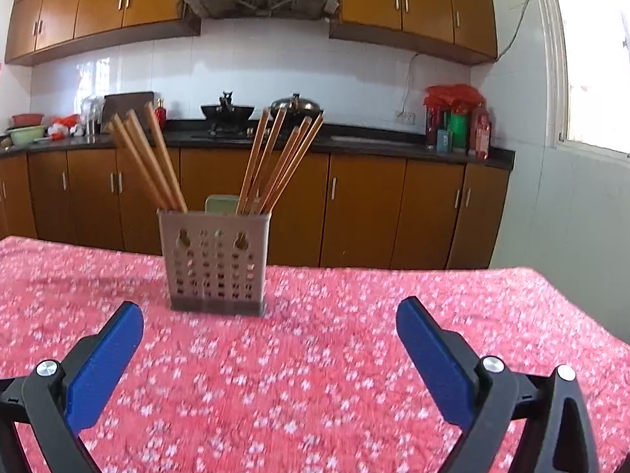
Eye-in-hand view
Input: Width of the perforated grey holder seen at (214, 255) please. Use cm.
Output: About 12.8 cm
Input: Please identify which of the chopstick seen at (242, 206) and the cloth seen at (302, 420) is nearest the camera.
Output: The cloth
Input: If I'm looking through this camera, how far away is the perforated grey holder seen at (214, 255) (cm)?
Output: About 36.5 cm
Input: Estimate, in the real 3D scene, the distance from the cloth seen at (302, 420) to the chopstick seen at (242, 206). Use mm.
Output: About 236 mm
